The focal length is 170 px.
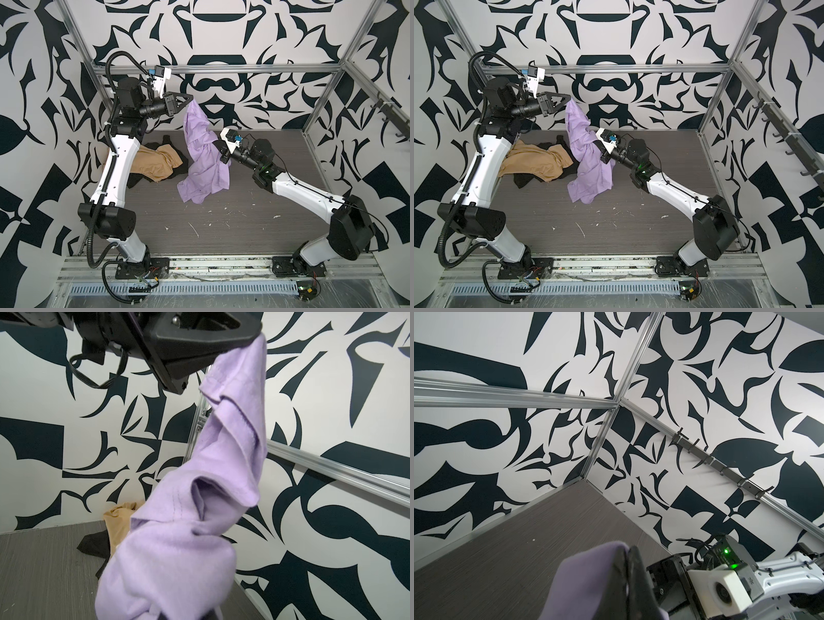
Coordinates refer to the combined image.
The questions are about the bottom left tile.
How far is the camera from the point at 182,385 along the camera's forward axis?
0.194 metres

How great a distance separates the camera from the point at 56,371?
42.4 centimetres

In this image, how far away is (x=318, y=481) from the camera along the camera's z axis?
0.442 meters

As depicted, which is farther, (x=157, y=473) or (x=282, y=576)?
(x=157, y=473)

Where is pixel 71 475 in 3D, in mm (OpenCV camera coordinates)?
(-453, 30, 538)

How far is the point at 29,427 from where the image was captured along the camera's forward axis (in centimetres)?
42.9

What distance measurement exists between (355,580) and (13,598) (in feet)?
2.331

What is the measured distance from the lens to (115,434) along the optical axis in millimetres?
575

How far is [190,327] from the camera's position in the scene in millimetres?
147

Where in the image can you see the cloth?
[191,525]

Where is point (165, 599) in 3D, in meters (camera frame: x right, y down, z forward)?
(-0.015, 0.047, 0.063)

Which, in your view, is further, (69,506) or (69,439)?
(69,506)

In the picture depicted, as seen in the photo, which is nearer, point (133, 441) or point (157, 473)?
point (133, 441)

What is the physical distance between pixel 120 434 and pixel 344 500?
651 mm

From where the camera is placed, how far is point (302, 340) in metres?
0.469

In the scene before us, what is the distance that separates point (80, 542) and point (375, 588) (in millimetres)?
711

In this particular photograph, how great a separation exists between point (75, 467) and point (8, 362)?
0.296 metres

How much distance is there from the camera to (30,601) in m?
0.321
